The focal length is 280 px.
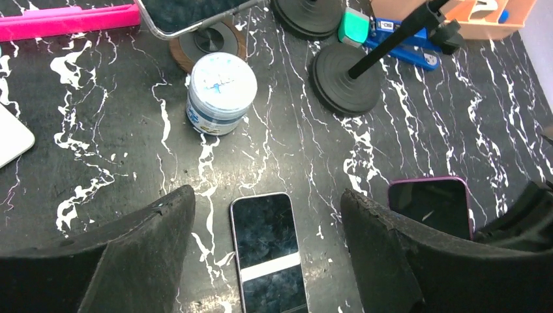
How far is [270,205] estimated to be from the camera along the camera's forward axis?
0.319 metres

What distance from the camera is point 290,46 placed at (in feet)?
1.293

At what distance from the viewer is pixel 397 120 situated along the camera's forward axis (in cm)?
42.9

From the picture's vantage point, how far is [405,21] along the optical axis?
0.298 meters

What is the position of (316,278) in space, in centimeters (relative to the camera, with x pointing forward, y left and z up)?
(32.4, -5.2, -13.7)

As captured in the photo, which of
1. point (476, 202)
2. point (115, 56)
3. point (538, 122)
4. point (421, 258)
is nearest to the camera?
point (421, 258)

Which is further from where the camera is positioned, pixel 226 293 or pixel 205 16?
pixel 226 293

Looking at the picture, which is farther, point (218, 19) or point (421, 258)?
point (218, 19)

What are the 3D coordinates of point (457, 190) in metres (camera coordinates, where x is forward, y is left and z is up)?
(0.319, -0.213, -0.036)

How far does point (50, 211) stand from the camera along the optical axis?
257 mm

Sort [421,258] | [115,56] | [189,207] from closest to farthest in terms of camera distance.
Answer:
1. [421,258]
2. [189,207]
3. [115,56]

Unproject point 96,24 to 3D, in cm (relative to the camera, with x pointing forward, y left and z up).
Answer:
(30.1, 19.0, 14.6)

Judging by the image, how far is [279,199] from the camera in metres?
0.323

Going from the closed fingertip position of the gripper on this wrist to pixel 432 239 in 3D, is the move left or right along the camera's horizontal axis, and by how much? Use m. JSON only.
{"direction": "right", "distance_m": 0.048}

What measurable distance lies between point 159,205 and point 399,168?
14.70 inches

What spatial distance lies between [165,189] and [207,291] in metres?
0.112

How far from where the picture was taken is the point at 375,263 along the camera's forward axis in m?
0.100

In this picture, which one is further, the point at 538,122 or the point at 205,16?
the point at 538,122

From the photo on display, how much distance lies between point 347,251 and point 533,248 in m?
0.174

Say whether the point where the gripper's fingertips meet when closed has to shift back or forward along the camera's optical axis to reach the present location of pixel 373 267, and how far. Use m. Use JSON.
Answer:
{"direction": "back", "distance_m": 0.048}

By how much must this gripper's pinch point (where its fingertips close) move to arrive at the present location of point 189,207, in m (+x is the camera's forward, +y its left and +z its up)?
(-0.009, 0.038, -0.006)

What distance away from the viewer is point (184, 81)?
13.00 inches

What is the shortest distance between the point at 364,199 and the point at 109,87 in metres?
0.295

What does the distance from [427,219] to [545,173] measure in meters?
0.376

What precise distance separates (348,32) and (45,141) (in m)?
0.400

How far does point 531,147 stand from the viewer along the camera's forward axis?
1.734 ft

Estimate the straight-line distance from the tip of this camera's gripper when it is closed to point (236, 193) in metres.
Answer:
0.174
